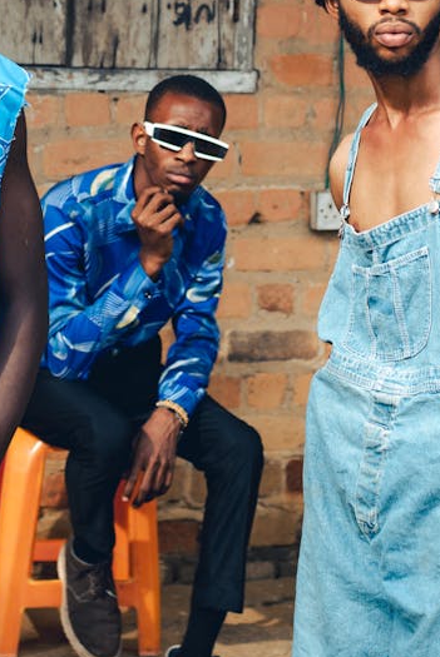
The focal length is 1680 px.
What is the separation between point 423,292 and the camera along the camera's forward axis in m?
3.05

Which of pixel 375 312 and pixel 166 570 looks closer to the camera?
pixel 375 312

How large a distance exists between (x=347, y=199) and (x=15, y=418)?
0.81 m

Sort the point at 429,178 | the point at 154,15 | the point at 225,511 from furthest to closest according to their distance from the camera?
the point at 154,15
the point at 225,511
the point at 429,178

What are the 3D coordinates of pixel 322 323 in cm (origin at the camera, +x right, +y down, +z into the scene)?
(20, -1, 330)

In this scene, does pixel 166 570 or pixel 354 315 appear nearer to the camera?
pixel 354 315

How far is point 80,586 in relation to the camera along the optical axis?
4781 millimetres

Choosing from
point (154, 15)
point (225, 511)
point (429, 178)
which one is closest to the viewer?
point (429, 178)

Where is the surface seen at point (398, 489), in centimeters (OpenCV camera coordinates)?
(32, 29, 308)

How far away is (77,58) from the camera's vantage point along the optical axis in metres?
5.33

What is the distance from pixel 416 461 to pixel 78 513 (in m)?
1.82

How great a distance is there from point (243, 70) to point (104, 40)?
0.48 m

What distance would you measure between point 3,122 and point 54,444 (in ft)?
5.98

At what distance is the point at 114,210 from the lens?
15.2 ft

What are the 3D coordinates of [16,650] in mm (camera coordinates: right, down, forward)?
(-588, 928, 4914)

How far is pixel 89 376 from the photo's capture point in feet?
15.6

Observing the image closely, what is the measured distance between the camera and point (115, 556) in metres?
4.94

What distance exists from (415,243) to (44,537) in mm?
2787

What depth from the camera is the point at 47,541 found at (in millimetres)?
5227

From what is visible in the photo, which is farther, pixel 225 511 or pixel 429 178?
pixel 225 511

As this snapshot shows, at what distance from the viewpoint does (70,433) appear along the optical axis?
181 inches

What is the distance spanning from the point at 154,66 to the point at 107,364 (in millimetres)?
1167

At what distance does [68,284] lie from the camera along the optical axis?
4613mm
